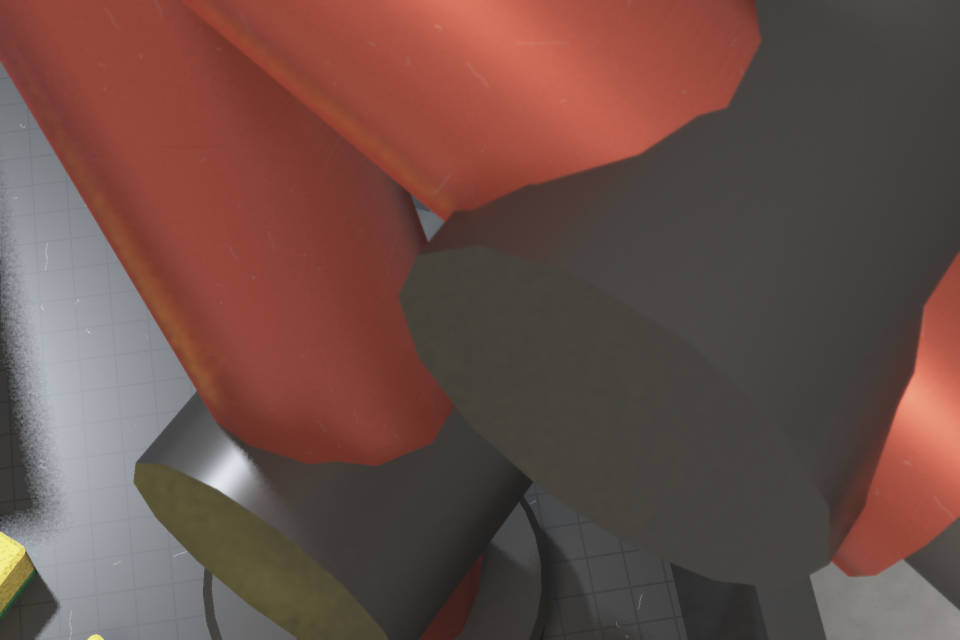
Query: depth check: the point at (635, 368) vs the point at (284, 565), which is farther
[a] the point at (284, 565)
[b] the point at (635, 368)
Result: [a] the point at (284, 565)
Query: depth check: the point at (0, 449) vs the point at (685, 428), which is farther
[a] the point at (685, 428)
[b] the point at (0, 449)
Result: [b] the point at (0, 449)
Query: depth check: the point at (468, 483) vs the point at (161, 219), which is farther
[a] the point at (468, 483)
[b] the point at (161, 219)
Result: [a] the point at (468, 483)
